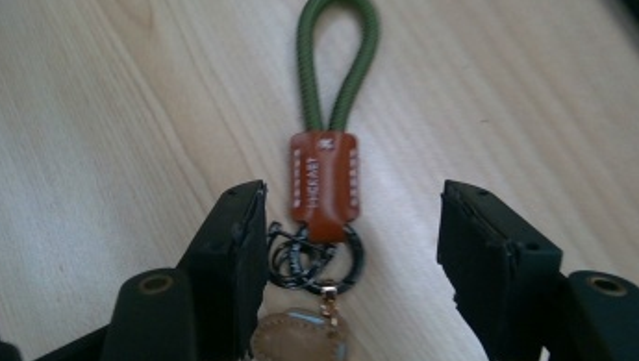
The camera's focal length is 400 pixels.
pixel (549,158) ↔ pixel (552,319) distance (centimeters) ... 11
nearest pick (pixel (171,310), pixel (573,265)) ... pixel (171,310)
pixel (554,239) camera range (centimeters) ... 15
